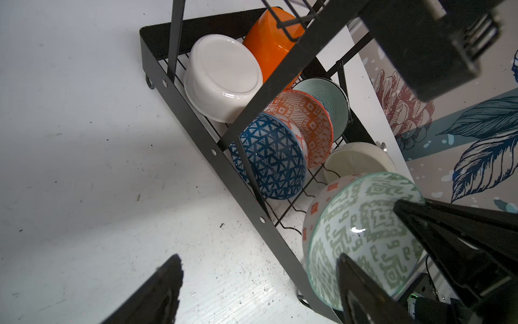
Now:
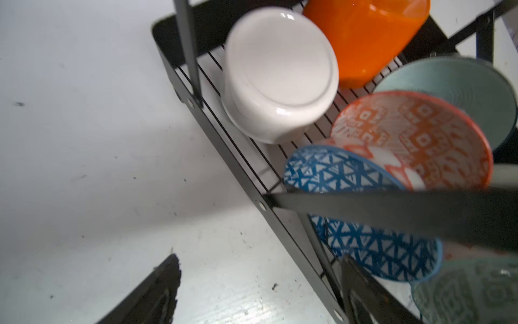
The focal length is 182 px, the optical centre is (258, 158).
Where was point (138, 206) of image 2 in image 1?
[110, 161]
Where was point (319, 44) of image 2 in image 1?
[250, 61]
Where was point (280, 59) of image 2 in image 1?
[226, 65]
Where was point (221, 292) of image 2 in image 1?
[180, 228]
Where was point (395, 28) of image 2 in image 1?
hidden
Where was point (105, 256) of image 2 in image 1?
[78, 198]
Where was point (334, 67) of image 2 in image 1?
[259, 75]
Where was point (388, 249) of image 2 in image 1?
[291, 182]
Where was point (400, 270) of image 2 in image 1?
[295, 188]
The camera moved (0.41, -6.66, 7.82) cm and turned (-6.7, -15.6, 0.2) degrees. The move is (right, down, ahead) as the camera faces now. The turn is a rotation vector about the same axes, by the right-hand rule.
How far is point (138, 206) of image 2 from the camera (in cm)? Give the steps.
Same point in image 1: (110, 161)
Lens distortion: small
With the camera's turn undone = (110, 161) rotated by (6.7, 15.6, -0.2) degrees = (178, 141)
Parallax in y = 141 - 206 = -65 px
Pixels from centre = 141 - 158 = -17 px
Depth = (focal length * move down - pixels from centre * move ahead) / parallax = (182 * (-6.66) - (-17) * 7.82) / (-65) = (-1212.12 - (-132.94)) / (-65) = -1079.18 / (-65) = 16.6 cm
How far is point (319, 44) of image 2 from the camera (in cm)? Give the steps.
Same point in image 1: (250, 61)
Lens distortion: small, but non-square pixels can throw off triangulation
Depth ≈ 15.9 cm
